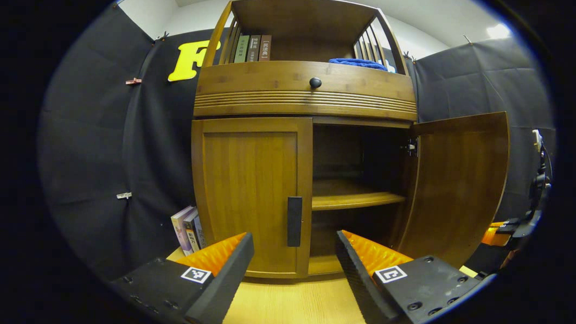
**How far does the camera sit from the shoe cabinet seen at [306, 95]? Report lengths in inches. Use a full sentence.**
The distance between the lens and the shoe cabinet seen at [306, 95] is 14.0 inches.

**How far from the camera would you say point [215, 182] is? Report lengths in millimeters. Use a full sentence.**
The estimated depth of point [215, 182] from the camera is 386 millimeters.

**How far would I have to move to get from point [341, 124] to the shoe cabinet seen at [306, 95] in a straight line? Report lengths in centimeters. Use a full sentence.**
The 3D distance between point [341, 124] and the shoe cabinet seen at [306, 95] comes to 11.0 centimeters.

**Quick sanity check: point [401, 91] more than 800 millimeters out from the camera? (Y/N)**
N

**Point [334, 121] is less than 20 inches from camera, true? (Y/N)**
Y

